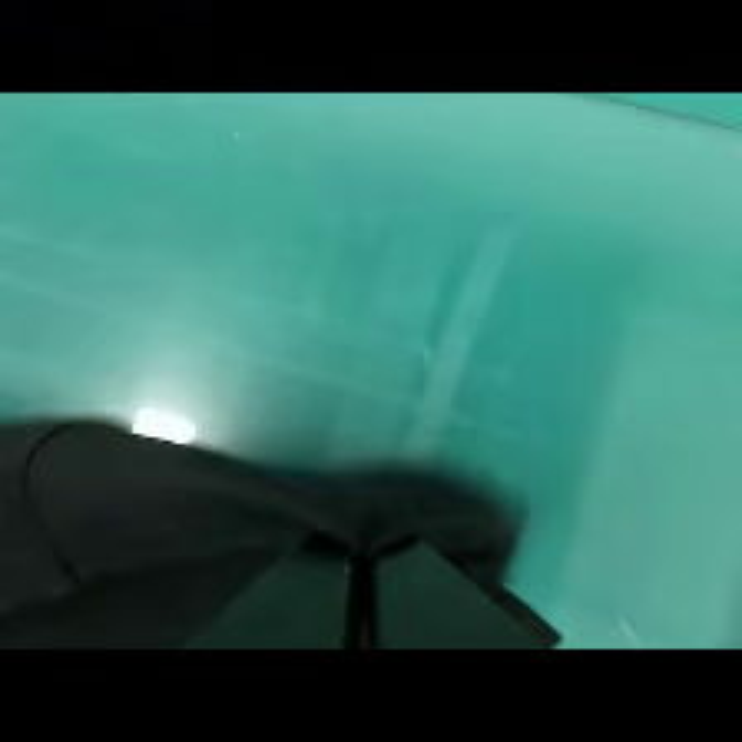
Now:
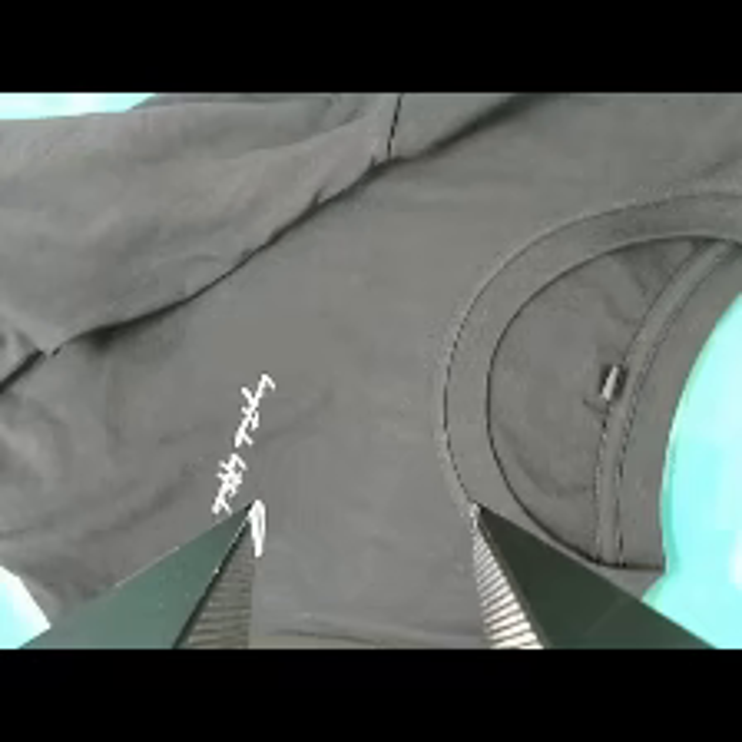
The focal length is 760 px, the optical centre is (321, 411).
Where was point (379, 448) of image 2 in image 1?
out of view
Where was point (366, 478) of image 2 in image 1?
out of view
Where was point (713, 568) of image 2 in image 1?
out of view
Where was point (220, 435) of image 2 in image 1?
out of view
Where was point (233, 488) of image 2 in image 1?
out of view
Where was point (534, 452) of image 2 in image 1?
out of view
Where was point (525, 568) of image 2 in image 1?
on the gripper
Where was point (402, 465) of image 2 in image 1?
out of view
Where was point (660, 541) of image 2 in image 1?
out of view
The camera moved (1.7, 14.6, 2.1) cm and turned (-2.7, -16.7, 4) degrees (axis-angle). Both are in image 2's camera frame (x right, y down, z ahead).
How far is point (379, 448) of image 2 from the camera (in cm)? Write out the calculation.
Match in image 1: out of view, so can't triangulate
Depth ≈ 39.5 cm
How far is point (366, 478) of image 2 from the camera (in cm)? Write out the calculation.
Match in image 1: out of view, so can't triangulate
Depth ≈ 39.7 cm
